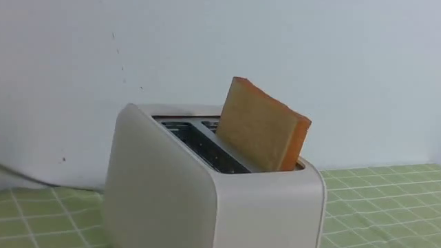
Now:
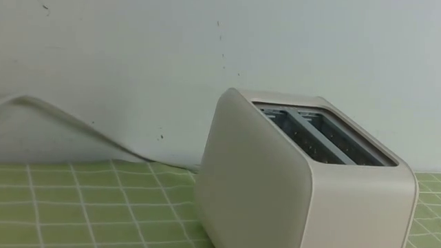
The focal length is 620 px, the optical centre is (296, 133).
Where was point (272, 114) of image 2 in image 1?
[174, 127]
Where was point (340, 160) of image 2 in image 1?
[246, 168]
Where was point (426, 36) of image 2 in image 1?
[330, 35]
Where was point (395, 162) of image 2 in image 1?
[302, 166]
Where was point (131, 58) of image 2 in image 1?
[24, 80]
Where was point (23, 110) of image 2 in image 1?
out of view
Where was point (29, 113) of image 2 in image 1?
out of view
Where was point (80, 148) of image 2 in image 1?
out of view
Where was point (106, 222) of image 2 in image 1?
out of view
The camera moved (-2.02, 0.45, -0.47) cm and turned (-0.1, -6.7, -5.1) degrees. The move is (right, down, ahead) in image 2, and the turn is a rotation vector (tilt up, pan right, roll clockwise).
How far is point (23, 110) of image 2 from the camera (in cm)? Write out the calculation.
Match in image 1: out of view, so can't triangulate
Depth ≈ 72.3 cm
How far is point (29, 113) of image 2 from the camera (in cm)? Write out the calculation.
Match in image 1: out of view, so can't triangulate
Depth ≈ 72.7 cm
